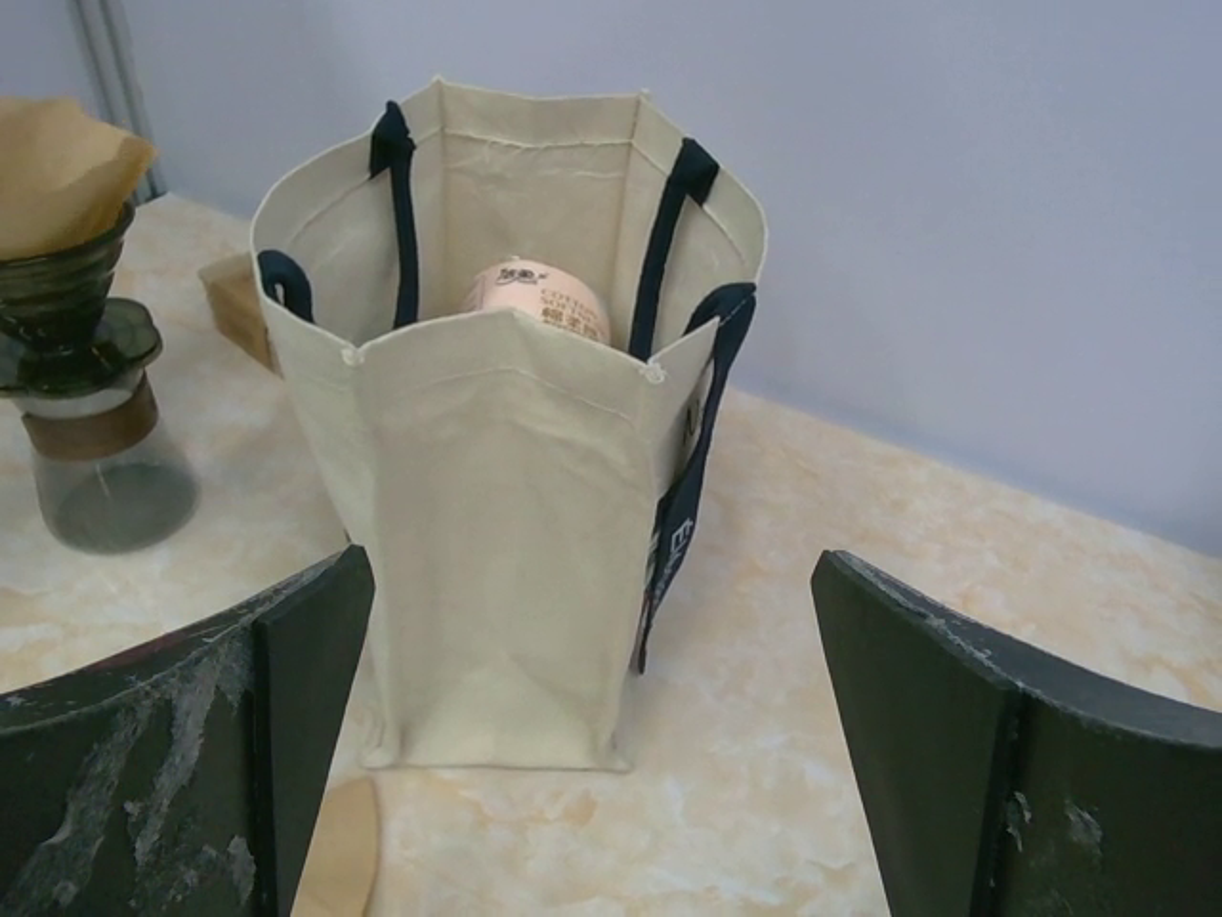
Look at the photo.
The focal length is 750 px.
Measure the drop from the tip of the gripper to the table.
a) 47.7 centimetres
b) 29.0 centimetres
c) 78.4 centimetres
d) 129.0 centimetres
b

